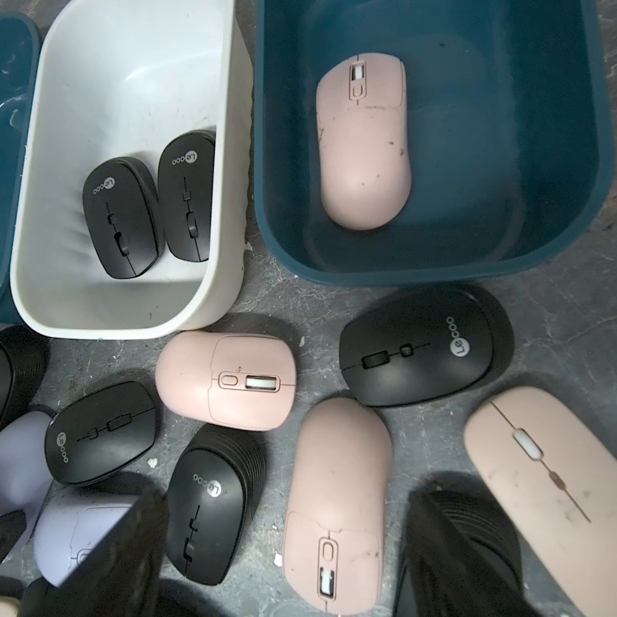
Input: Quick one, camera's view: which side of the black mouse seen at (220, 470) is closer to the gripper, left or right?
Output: right
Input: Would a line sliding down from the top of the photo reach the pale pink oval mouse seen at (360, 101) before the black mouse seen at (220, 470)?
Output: yes
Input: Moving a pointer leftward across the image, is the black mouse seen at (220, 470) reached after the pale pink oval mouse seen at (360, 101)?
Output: yes
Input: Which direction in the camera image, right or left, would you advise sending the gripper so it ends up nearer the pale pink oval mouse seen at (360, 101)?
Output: right
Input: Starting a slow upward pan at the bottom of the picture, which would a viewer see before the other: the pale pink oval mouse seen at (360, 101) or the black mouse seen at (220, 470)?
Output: the black mouse
